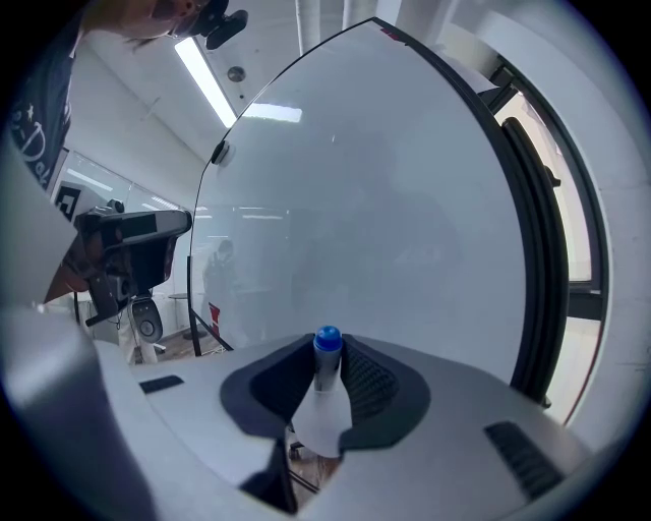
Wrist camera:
what is distance of pixel 368,134 to the camera
Give it in cm.
Answer: 14.5 cm.
In this picture, how far from the camera is the blue-capped marker at 327,351, in cm?
Answer: 9.0 cm.
Quick one: how much further out is pixel 279,315 than the whiteboard at 386,205, in cm?
Answer: 8.2 cm.
Depth of pixel 230,336 from the viewer, in cm?
Answer: 32.8 cm.
Tell me the distance between the camera and pixel 466,307. Give it in cm.
Answer: 9.2 cm.
